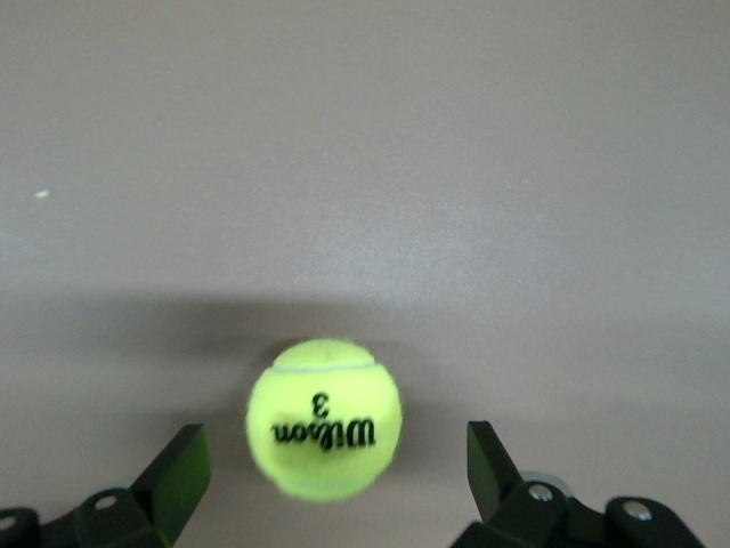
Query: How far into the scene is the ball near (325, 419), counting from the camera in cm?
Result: It's about 16.8 cm away.
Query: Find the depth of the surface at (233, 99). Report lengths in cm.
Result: It's about 23.1 cm away.
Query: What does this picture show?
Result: A yellow-green Wilson tennis ball sits on a plain grey surface between the two black fingers of a gripper.
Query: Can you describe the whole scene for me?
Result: A bright yellow-green tennis ball rests on a smooth grey surface, with the word Wilson and a number 3 printed on it upside down. Two black gripper fingers reach in from the bottom corners, one on each side of the ball. The rest of the surface is mostly bare, with soft shadows around the ball and a tiny pale speck off to the left.
